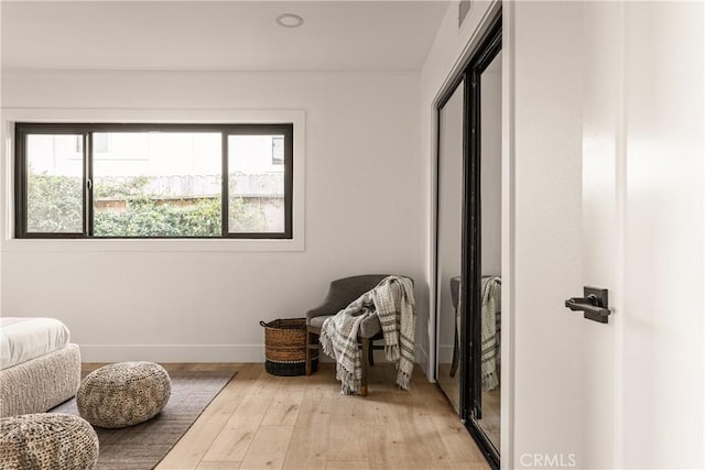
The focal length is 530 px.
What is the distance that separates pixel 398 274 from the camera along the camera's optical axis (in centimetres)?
450

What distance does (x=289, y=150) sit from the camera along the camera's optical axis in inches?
181

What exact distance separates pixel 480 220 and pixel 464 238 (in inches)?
11.7

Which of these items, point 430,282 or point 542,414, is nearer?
point 542,414

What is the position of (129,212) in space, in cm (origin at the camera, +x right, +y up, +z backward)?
(-195, 19, -464)

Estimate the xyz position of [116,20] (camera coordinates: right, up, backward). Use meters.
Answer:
(-1.52, 1.39, -3.41)

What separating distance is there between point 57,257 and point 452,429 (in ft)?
11.7

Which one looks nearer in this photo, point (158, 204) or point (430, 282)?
point (430, 282)

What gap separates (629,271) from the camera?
3.33 ft

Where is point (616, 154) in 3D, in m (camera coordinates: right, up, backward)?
(0.53, 0.16, -1.06)

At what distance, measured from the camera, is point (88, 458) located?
2.10 m

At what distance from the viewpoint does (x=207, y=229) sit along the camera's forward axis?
4.62 m

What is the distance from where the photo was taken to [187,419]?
3.02 meters

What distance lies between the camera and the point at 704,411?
2.67 ft

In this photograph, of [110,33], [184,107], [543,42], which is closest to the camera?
[543,42]

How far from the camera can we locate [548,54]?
1.68 m

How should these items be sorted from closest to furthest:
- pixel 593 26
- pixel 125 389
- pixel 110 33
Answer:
pixel 593 26 → pixel 125 389 → pixel 110 33

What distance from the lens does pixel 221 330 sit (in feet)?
14.8

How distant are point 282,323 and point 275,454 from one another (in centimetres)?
186

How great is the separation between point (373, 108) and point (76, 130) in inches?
103

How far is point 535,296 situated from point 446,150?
6.33ft

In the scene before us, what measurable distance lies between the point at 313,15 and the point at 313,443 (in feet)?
8.25

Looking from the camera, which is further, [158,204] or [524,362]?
[158,204]
